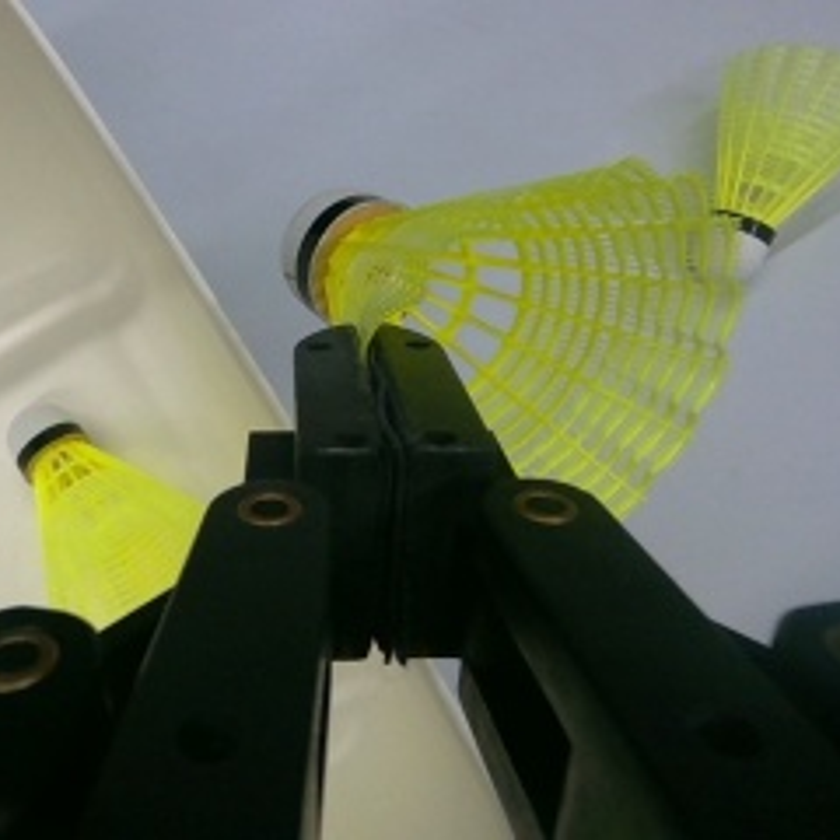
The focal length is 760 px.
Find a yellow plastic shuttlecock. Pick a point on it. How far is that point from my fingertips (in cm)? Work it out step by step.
Where the fingertips would meet: pixel (375, 433), depth ~ 11.2 cm
Yellow plastic shuttlecock: pixel (120, 523), depth ~ 27.2 cm
Forward = object depth - fingertip depth = 27.2 - 11.2 = 16.0 cm
Right of the fingertips ~ -7.7 cm
Down from the fingertips ~ 3.5 cm
Total distance = sqrt(forward**2 + right**2 + down**2) = sqrt(16.0**2 + (-7.7)**2 + 3.5**2) = 18.1 cm
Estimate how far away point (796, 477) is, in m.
0.30
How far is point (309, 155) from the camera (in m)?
0.32
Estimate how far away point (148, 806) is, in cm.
4.8
